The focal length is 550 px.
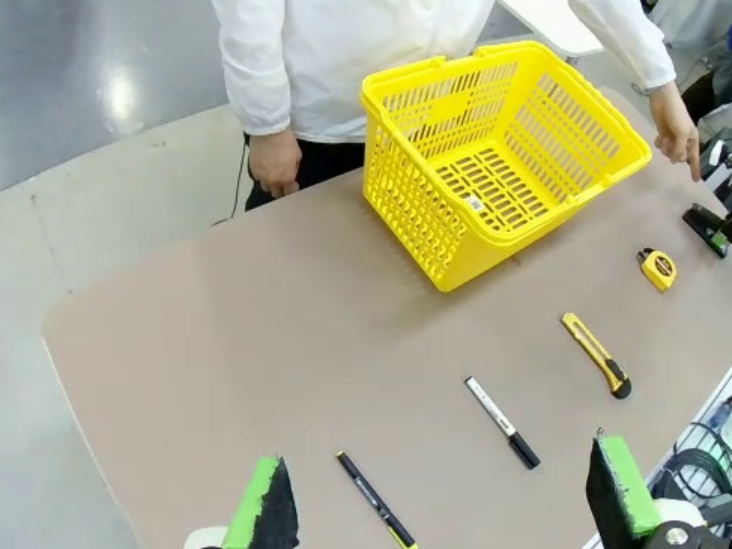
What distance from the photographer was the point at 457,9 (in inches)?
27.52

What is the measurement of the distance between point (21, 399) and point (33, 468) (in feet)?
0.659

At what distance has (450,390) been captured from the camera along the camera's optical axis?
64.4 cm

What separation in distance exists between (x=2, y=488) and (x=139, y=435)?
1.035m

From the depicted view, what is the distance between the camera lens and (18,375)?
1.321 metres

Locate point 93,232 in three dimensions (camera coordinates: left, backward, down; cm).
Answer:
(87.7, -160.5, -14.0)

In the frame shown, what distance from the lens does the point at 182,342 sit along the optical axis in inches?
23.71

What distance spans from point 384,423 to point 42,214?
1524 mm

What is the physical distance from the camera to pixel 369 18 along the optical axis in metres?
0.648

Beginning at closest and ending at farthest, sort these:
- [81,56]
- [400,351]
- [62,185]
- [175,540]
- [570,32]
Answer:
[175,540] < [400,351] < [570,32] < [62,185] < [81,56]

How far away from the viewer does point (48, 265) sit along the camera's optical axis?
151.2cm

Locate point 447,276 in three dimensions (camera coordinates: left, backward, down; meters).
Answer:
(-0.098, -0.653, 0.002)

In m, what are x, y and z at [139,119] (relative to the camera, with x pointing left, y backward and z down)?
(0.858, -1.880, -0.584)

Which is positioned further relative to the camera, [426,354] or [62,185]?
[62,185]

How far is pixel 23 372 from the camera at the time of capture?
1.329 m

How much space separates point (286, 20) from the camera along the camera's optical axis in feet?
2.138

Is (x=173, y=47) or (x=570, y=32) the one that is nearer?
(x=570, y=32)

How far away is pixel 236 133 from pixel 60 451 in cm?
125.6

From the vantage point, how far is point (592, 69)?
9.291 ft

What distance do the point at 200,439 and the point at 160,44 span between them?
209.1 cm

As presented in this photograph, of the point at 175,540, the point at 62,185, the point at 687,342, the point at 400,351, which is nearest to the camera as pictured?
the point at 175,540

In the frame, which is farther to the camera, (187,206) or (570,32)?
(187,206)

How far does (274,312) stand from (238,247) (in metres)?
0.100
